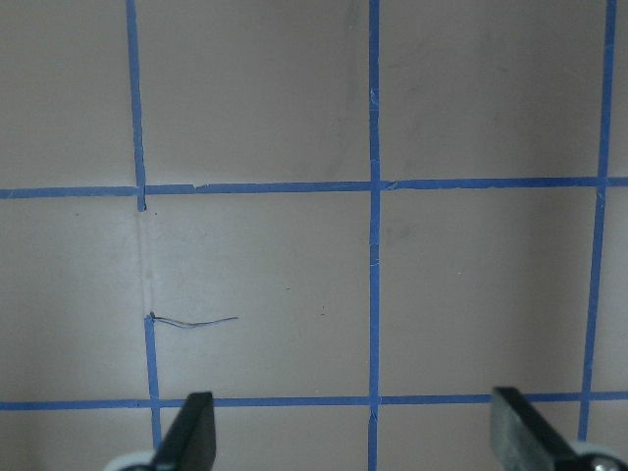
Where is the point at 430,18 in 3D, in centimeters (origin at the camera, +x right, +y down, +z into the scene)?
(11.4, -21.7, 45.5)

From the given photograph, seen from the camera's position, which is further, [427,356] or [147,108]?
[427,356]

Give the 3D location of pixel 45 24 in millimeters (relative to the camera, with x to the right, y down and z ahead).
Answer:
(-272, -213, 456)

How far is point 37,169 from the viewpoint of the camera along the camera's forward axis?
1.567 feet

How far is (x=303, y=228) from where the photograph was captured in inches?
19.15

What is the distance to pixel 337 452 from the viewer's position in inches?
20.64

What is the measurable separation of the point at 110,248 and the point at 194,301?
0.106 m

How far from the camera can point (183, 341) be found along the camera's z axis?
19.89 inches

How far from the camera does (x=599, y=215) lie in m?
0.483

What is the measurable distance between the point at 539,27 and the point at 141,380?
22.14 inches

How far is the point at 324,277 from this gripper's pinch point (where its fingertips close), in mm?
334

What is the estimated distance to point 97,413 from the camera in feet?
1.699

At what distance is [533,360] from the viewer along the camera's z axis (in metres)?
0.508

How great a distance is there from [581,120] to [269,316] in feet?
1.269

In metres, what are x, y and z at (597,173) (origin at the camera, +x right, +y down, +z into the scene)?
(0.294, -0.065, 0.477)

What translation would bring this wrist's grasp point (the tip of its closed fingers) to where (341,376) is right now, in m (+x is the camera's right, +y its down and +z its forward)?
(0.017, 0.100, 0.351)

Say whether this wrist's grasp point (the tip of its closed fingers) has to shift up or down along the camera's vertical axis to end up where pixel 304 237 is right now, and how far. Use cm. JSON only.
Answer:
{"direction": "up", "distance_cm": 5.5}

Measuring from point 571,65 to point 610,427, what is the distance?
1.327ft

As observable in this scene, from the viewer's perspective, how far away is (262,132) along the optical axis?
1.547 feet

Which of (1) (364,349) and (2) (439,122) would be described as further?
(1) (364,349)

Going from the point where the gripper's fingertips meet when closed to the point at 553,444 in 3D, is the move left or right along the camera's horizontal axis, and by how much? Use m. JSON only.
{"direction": "right", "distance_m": 0.046}

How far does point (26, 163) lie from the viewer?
0.477m

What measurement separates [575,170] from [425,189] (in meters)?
0.158

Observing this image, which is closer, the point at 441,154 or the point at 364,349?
the point at 441,154

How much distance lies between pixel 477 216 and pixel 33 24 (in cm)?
49.5
